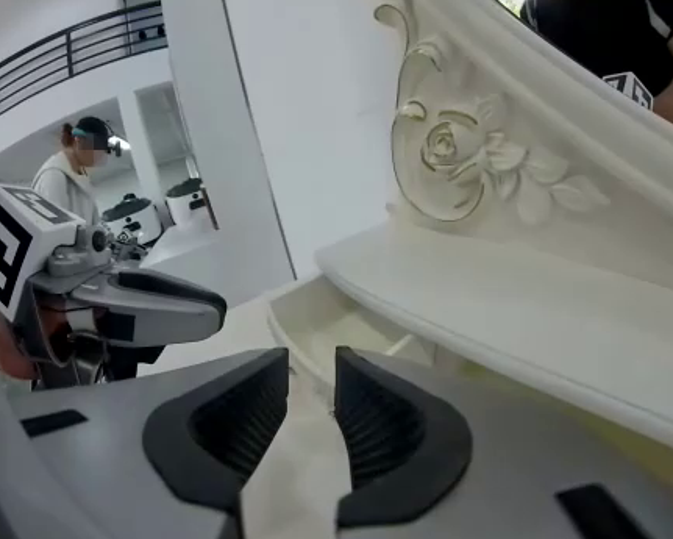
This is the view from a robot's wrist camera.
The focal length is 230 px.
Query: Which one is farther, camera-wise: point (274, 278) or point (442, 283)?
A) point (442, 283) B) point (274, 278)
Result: B
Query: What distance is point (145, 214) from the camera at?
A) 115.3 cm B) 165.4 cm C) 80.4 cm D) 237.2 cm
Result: B
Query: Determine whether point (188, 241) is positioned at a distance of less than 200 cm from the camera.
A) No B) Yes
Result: B
